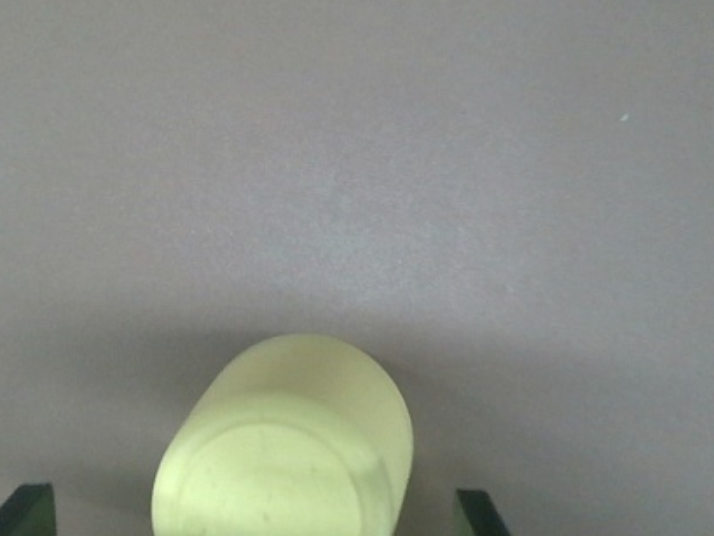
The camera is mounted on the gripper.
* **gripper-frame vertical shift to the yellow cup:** Up: 1.1 cm
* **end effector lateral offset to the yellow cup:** Right: 0.5 cm
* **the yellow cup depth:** 15.0 cm
